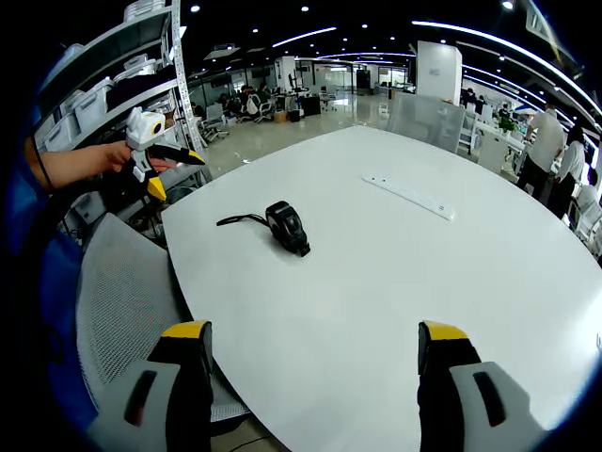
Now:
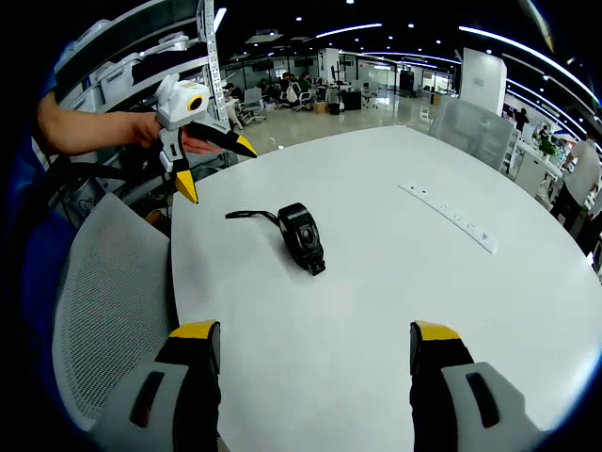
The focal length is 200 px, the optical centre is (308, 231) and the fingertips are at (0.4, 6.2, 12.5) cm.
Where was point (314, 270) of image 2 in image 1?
[302, 252]
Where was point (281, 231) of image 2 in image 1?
[269, 226]
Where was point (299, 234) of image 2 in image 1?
[286, 223]
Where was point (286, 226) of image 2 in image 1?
[275, 219]
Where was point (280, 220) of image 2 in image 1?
[269, 216]
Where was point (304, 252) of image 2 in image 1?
[291, 238]
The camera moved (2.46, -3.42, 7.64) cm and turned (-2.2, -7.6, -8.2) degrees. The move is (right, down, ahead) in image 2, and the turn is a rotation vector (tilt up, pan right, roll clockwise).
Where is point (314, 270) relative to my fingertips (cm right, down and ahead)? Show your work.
Same point in image 1: (302, 252)
Lens distortion: small
Without the rotation = (302, 252) rotated by (2.2, 7.6, 8.2) degrees = (326, 245)
Disparity in y = 245 - 270 = -25 px
Pixels from centre = 245 - 231 = 14 px
Depth = (focal length * move down - pixels from centre * move ahead) / disparity = (200 * (-3.42) - 14 * 7.64) / (-25) = (-684 - 106.96) / (-25) = -790.96 / (-25) = 31.6 cm
Right of the camera = (x - centre x) * depth / focal length = (314 - 308) * 31.6 / 200 = 0.9 cm
Down from the camera = (y - centre y) * depth / focal length = (270 - 231) * 31.6 / 200 = 6.2 cm
Offset = (right, down, depth) - fingertips = (0.9, 6.2, 31.6) - (0.4, 6.2, 12.5) = (0.5, 0.0, 19.1) cm
Between the fingers? no
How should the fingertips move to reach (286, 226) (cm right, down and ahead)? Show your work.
Same point in image 1: (275, 219)
Lens distortion: small
Without the rotation = (275, 219) rotated by (2.2, 7.6, 8.2) degrees = (304, 209)
Disparity in x = 304 - 286 = 18 px
Pixels from centre = 304 - 308 = -4 px
Depth = (focal length * move right - pixels from centre * move ahead) / disparity = (200 * 2.46 - (-4) * 7.64) / 18 = (492 - (-30.56)) / 18 = 522.56 / 18 = 29.0 cm
Right of the camera = (x - centre x) * depth / focal length = (286 - 308) * 29.0 / 200 = -3.2 cm
Down from the camera = (y - centre y) * depth / focal length = (226 - 231) * 29.0 / 200 = -0.7 cm
Offset = (right, down, depth) - fingertips = (-3.2, -0.7, 29.0) - (0.4, 6.2, 12.5) = (-3.6, -6.9, 16.5) cm
Between the fingers? no
